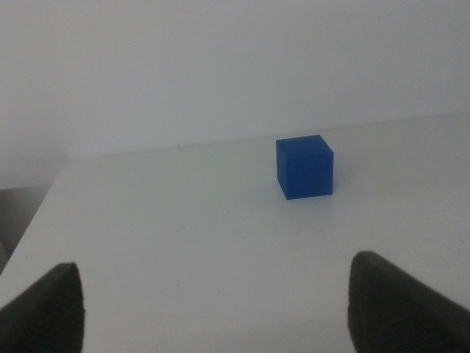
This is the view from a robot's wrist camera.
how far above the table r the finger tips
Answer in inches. 6.9 inches
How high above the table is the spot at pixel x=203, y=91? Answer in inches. 3.2 inches
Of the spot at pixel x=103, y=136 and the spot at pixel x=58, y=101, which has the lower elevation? The spot at pixel x=103, y=136
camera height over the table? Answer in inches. 10.0 inches
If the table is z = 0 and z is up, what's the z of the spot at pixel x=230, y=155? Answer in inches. 0.0 inches
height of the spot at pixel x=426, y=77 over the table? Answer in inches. 2.4 inches
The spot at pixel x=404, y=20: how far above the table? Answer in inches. 5.5 inches
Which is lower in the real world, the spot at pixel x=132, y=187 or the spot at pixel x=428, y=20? The spot at pixel x=132, y=187
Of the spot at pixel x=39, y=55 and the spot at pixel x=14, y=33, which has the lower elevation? The spot at pixel x=39, y=55
